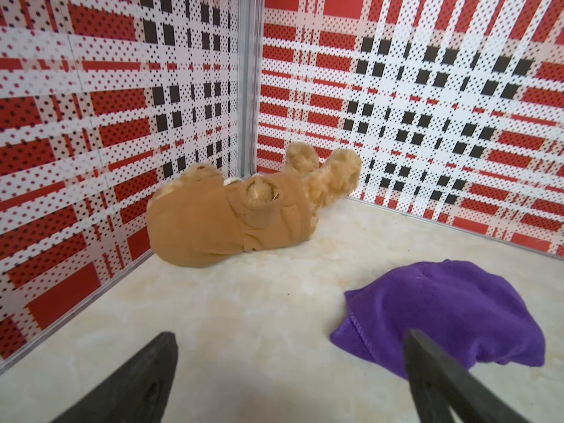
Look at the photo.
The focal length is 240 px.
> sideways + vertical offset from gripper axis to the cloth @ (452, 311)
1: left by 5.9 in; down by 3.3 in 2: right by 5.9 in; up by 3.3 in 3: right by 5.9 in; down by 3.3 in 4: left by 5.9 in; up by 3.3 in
3: right by 5.9 in; down by 3.3 in
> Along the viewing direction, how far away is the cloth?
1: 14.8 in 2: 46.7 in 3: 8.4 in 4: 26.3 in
3: 8.4 in
